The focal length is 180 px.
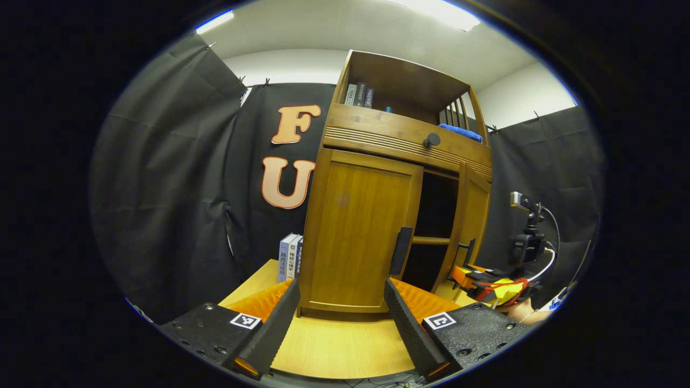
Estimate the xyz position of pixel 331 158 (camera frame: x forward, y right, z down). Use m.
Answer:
(0.412, -0.029, -0.106)

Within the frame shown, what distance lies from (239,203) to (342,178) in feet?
2.82

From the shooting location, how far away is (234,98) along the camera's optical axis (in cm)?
82.3

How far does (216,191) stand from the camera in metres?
0.82

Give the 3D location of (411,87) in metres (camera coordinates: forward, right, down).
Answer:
(0.650, 0.341, -0.627)

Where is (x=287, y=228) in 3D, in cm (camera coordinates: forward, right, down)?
(97.5, -33.5, 21.2)

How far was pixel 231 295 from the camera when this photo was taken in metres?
0.43

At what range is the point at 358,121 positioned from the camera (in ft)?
1.38

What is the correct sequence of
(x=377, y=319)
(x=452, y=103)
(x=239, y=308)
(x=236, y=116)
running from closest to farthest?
(x=239, y=308) → (x=377, y=319) → (x=452, y=103) → (x=236, y=116)

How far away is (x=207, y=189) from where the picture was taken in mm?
754

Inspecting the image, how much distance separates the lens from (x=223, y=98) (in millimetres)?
714

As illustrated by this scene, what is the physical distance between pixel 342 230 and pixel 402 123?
1.219 ft

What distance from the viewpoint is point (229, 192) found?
0.91m

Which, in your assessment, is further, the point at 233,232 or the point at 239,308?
the point at 233,232

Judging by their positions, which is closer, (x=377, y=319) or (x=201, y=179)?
(x=377, y=319)

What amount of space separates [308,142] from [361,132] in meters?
0.60

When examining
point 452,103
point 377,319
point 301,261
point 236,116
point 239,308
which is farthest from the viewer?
point 236,116

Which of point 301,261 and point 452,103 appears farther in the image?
point 452,103

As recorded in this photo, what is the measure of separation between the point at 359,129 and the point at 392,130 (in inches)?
3.50

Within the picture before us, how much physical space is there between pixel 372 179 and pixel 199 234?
96.9 cm

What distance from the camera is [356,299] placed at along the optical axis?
432 mm

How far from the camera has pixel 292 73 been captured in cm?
96.3

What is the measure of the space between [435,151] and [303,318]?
2.412 ft
